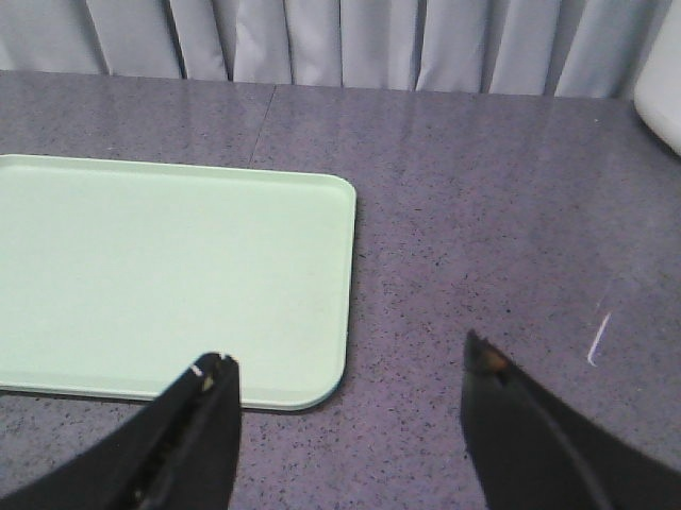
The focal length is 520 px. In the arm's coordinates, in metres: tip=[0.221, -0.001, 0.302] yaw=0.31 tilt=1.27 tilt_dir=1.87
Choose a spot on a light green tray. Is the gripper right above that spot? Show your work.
Light green tray: pixel (159, 276)
Spot straight below the gripper: below the picture
Offset right in the picture: about -0.145 m
Offset up in the picture: about 0.240 m
Picture right, in the arm's axes = (cos(yaw), sin(yaw)) = (cos(0.31), sin(0.31)) = (0.952, 0.305)
Picture up, in the arm's axes = (-sin(yaw), cos(yaw)) = (-0.305, 0.952)
Move = offset right * picture right + offset up * picture up = -0.145 * (0.952, 0.305) + 0.240 * (-0.305, 0.952) = (-0.211, 0.184) m
Target = tip + move = (0.221, -0.001) + (-0.211, 0.184) = (0.010, 0.183) m
Distance to move = sqrt((-0.211)^2 + 0.184^2) = 0.280 m
Lined up (within 0.02 m)? 0.280 >= 0.02, so no
